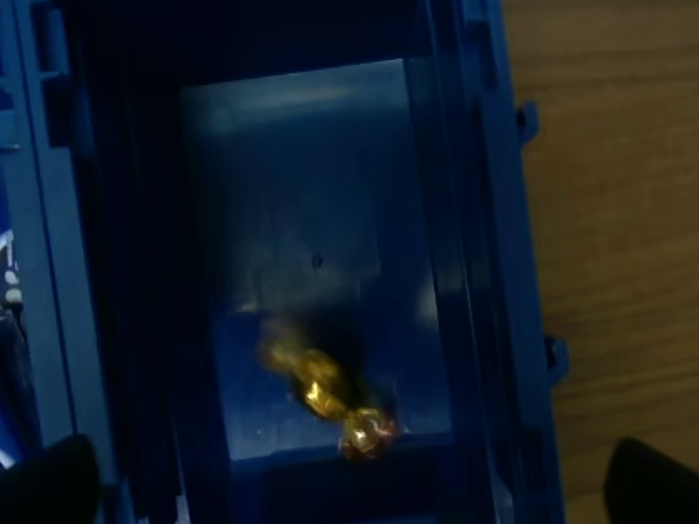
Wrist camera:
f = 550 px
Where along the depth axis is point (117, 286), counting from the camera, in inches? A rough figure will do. Somewhere near 5 in.
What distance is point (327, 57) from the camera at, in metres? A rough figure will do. About 0.19 m from the camera.
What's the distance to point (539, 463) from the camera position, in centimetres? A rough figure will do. The camera is 11 cm from point (539, 463).
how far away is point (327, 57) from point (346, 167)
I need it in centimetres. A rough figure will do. They're about 4 cm apart.
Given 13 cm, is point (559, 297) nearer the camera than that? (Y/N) N
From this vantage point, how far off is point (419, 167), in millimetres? The depth is 191 mm.
